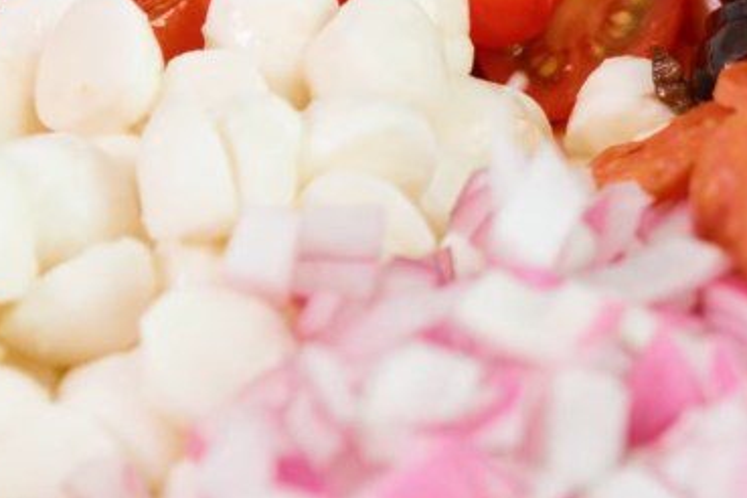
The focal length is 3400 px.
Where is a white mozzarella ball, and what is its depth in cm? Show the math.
Position in the image: (84, 304)
Edge pixels: (11, 349), (152, 262)
Apparent span = √((152 - 11)² + (349 - 262)²) = 166 px
Physical span ≈ 1.8 cm
Distance from the camera = focal length · physical span / apparent span = 3400 · 1.8 / 166 = 36.9 cm
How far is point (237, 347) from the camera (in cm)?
35.0
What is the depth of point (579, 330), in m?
0.334
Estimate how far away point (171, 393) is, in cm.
34.8
